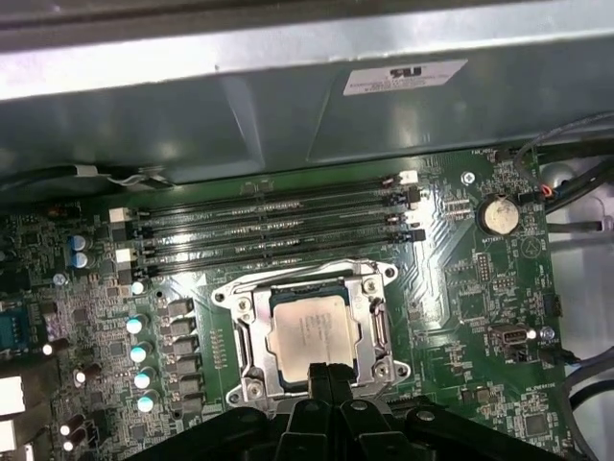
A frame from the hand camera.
- measured depth of the round coin battery @ (496, 213): 8.3 inches
- larger camera distance the green motherboard @ (460, 288) or the spot at pixel (432, 90): the green motherboard @ (460, 288)
- the spot at pixel (35, 153) distance from lens: 5.2 inches
- distance camera to the cpu cover @ (376, 327): 8.1 inches
- the spot at pixel (514, 342)-the spot at pixel (506, 438) closer to camera: the spot at pixel (506, 438)
- the spot at pixel (484, 417) depth estimate: 8.5 inches
